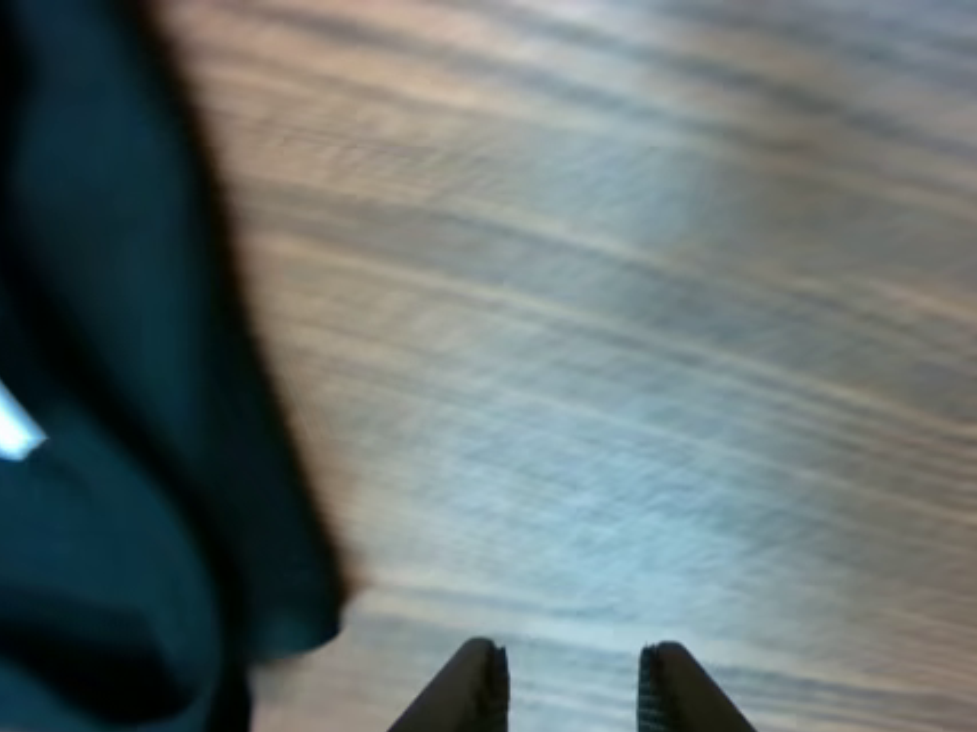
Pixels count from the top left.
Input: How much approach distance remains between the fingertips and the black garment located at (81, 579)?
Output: approximately 9.7cm
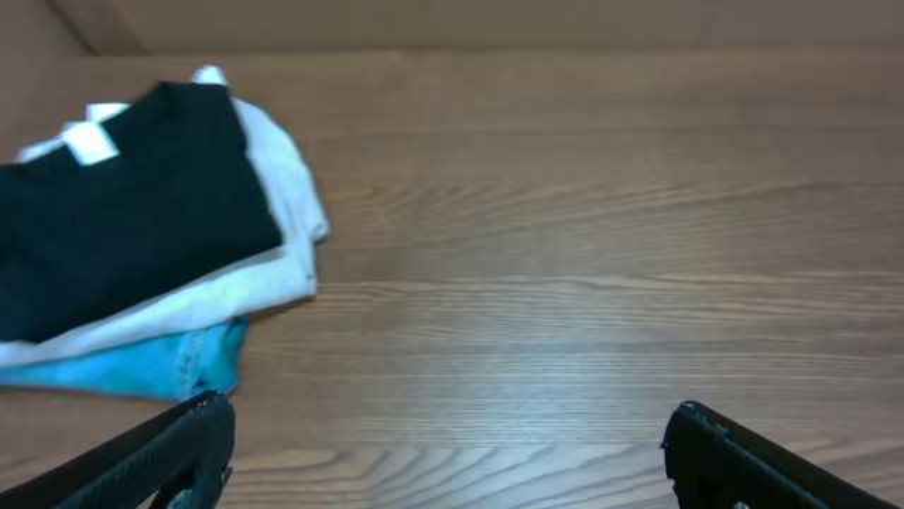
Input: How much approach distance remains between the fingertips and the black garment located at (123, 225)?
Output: approximately 27.7cm
